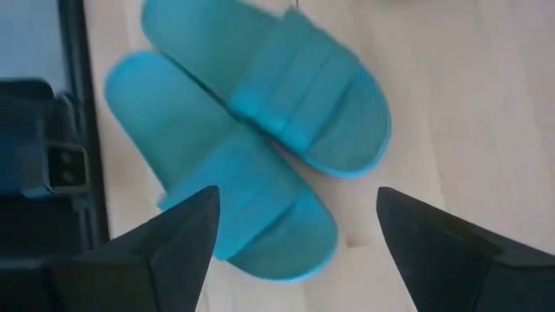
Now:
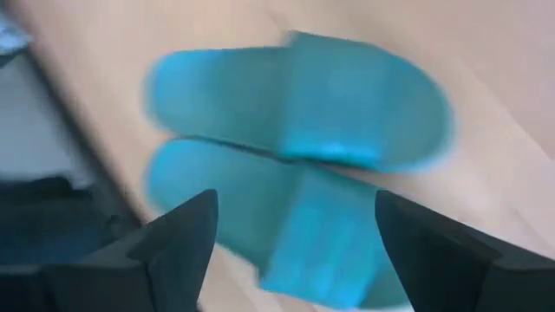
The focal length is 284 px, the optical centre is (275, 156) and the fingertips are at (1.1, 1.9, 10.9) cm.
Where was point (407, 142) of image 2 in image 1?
[338, 146]
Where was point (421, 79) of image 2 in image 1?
[377, 100]
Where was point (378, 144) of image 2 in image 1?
[313, 136]
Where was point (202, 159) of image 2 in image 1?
[165, 79]
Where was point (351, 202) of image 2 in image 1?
[266, 171]
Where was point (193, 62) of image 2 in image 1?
[205, 1]
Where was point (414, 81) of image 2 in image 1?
[370, 100]
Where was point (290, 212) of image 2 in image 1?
[212, 155]
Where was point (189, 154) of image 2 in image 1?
[156, 70]
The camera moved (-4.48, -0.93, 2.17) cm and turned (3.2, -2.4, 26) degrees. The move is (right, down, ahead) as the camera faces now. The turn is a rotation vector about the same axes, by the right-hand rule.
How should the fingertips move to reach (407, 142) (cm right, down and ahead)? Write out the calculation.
Match in image 1: (338, 146)
Lens distortion: small
Corrected for the turn = (338, 146) rotated by (-3.2, 2.4, -26) degrees = (343, 132)
Parallax in x = 343 - 407 = -64 px
Pixels from centre = 343 - 275 = 68 px
Depth = (focal length · move right - pixels from centre · move ahead) / parallax = (284 · (-4.48) - 68 · 2.17) / (-64) = (-1272.32 - 147.56) / (-64) = -1419.88 / (-64) = 22.2 cm
Right of the camera = (x - centre x) · depth / focal length = (407 - 275) · 22.2 / 284 = 10.3 cm
Down from the camera = (y - centre y) · depth / focal length = (142 - 156) · 22.2 / 284 = -1.1 cm
Offset = (right, down, depth) - fingertips = (10.3, -1.1, 22.2) - (1.1, 1.9, 10.9) = (9.2, -3.0, 11.3) cm
Between the fingers? no
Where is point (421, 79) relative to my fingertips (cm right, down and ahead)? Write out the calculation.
Match in image 1: (377, 100)
Lens distortion: small
Corrected for the turn = (377, 100) rotated by (-3.2, 2.4, -26) degrees = (357, 74)
Parallax in x = 357 - 421 = -64 px
Pixels from centre = 357 - 275 = 82 px
Depth = (focal length · move right - pixels from centre · move ahead) / parallax = (284 · (-4.48) - 82 · 2.17) / (-64) = (-1272.32 - 177.94) / (-64) = -1450.26 / (-64) = 22.7 cm
Right of the camera = (x - centre x) · depth / focal length = (421 - 275) · 22.7 / 284 = 11.7 cm
Down from the camera = (y - centre y) · depth / focal length = (79 - 156) · 22.7 / 284 = -6.2 cm
Offset = (right, down, depth) - fingertips = (11.7, -6.2, 22.7) - (1.1, 1.9, 10.9) = (10.6, -8.1, 11.8) cm
Between the fingers? no
